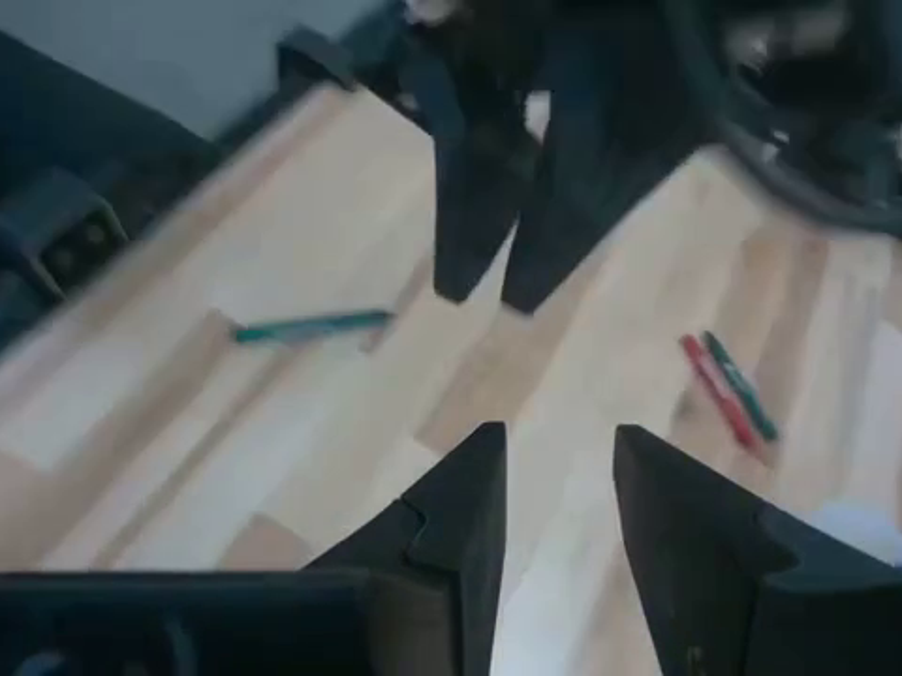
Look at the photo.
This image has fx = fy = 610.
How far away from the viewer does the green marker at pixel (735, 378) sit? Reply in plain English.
The depth is 0.426 m.
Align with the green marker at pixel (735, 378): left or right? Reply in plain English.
Right for the green marker at pixel (735, 378).
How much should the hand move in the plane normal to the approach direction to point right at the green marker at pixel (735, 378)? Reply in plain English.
Go 0.150 m to the right and 0.118 m down.
